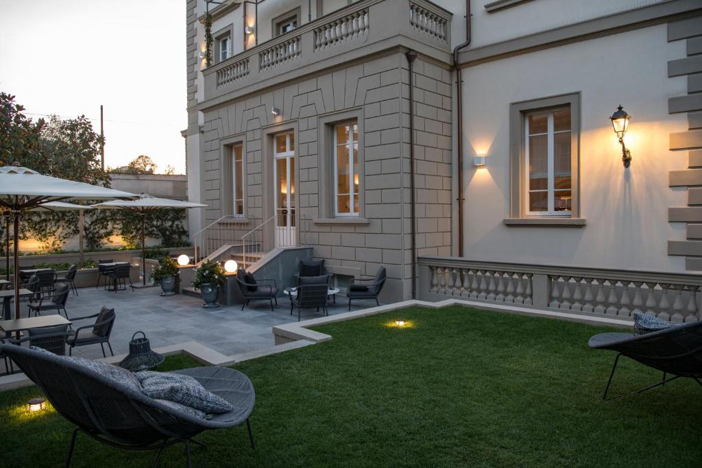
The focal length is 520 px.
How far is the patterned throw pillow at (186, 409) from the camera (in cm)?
286.9
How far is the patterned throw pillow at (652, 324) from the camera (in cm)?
428.9
